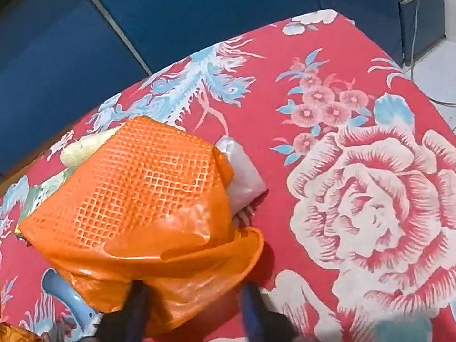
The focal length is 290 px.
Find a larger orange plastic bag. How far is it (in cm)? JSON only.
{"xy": [143, 211], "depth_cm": 12.1}
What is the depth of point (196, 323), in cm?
14.4
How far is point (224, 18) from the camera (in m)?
0.510
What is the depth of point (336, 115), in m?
0.166
